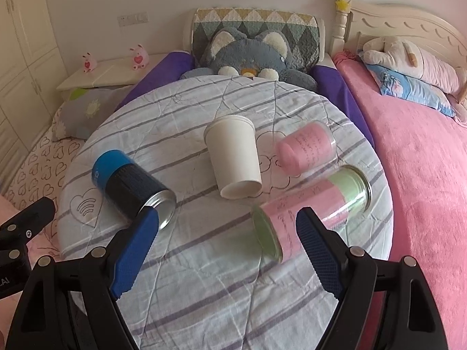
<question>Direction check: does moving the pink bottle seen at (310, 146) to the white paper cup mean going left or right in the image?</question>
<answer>Left</answer>
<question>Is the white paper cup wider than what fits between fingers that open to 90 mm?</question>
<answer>No</answer>
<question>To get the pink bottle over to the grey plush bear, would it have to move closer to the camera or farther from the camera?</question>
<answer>Farther</answer>
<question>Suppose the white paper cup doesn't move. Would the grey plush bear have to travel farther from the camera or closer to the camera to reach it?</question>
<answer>Closer</answer>
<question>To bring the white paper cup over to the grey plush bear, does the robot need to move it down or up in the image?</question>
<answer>Up</answer>
